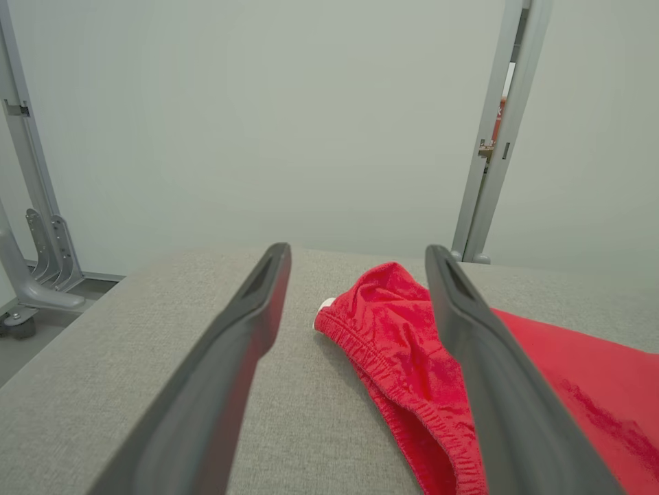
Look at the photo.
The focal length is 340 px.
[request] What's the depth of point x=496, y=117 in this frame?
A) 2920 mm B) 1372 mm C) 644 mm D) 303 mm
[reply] C
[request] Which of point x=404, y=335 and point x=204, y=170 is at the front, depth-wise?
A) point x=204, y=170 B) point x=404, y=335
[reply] B
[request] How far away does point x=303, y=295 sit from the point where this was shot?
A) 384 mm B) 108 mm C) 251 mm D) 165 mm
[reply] A
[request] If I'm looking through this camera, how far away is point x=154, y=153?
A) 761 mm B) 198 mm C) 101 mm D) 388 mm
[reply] A
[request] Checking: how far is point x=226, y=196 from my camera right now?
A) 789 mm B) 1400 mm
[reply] A
